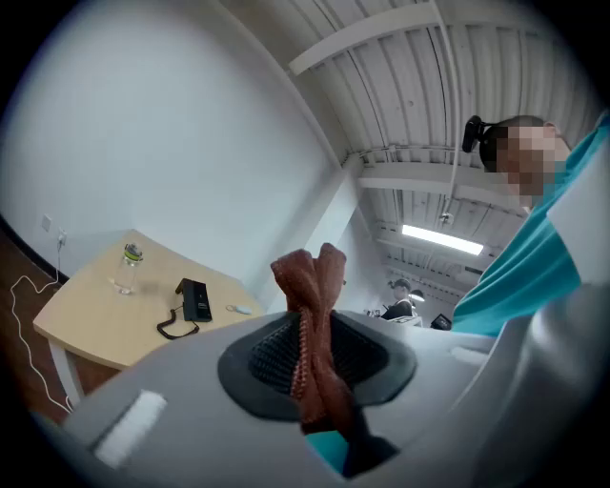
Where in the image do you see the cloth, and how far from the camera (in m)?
[311,287], 0.104 m

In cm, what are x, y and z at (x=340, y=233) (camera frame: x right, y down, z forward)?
(45.3, -13.5, 192.0)

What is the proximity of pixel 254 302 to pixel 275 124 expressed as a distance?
5.132 feet

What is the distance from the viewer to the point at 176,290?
499mm

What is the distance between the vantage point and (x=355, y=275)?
3.254 meters

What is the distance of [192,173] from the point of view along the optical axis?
805 millimetres

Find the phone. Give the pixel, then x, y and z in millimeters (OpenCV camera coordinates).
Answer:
[194,298], at (-471, 235, 491)

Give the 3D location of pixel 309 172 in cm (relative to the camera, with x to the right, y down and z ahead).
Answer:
(2.2, -82.0, 156.1)

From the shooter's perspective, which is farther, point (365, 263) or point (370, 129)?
point (365, 263)

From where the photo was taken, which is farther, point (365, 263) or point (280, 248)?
point (365, 263)

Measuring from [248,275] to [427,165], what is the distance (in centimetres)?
243.4

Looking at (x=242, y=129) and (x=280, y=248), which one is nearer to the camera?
(x=242, y=129)

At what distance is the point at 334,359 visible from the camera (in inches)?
3.60

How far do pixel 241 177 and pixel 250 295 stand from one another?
0.981 metres

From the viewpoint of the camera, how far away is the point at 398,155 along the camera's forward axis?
1.534 m

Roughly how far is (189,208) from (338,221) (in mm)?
1599

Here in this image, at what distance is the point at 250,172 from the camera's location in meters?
1.108

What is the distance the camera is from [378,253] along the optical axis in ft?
13.141

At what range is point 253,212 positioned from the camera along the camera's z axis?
124.4cm
